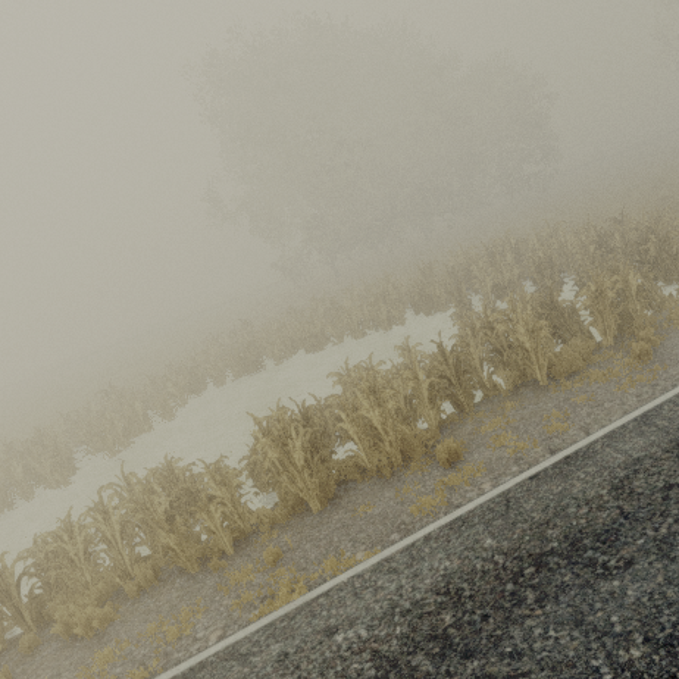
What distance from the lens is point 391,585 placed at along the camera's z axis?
19.2ft

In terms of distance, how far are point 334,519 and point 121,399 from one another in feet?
49.4

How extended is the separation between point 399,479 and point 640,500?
4.09 metres

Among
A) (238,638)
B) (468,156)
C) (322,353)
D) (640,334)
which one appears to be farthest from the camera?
(468,156)

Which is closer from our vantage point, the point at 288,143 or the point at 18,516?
the point at 18,516

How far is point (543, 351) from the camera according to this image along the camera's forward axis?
976cm

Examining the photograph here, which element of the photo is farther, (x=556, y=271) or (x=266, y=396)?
(x=266, y=396)

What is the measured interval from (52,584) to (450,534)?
24.9 ft

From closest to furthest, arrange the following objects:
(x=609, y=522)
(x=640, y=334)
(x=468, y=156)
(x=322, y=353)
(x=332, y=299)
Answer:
(x=609, y=522) → (x=640, y=334) → (x=322, y=353) → (x=332, y=299) → (x=468, y=156)

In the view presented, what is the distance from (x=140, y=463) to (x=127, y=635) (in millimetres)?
10662

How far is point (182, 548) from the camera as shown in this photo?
807cm

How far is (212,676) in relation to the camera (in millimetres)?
5564

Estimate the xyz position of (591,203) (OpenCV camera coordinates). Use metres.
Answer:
(15.93, -8.43, 29.75)

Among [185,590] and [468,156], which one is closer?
[185,590]

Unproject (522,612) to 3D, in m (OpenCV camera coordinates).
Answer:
(1.99, 2.97, 4.71)

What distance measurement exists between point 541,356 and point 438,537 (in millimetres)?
5100

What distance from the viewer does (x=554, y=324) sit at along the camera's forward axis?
1245 cm

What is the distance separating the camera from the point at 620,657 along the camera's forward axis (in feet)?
12.7

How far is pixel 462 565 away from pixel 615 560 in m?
1.80

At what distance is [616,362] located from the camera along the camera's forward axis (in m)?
9.65
